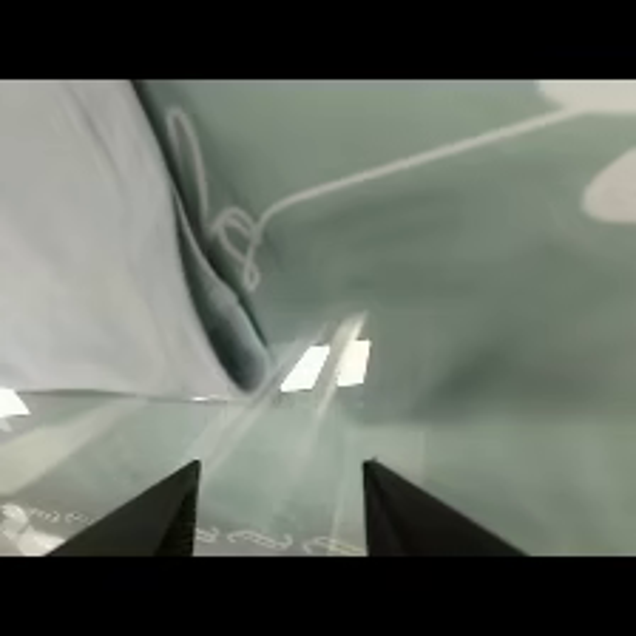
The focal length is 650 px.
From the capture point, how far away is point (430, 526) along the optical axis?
0.145 metres

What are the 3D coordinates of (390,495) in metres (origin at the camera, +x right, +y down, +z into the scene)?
(0.029, 0.036, 0.166)

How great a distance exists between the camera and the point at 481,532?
0.469 ft

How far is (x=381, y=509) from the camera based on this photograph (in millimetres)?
173

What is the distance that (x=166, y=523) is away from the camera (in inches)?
5.96

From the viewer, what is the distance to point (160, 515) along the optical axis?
15.1 centimetres

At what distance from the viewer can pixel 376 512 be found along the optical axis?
7.04 inches

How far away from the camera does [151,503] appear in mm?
157

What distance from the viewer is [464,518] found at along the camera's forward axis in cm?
15.1

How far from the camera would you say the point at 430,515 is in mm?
151
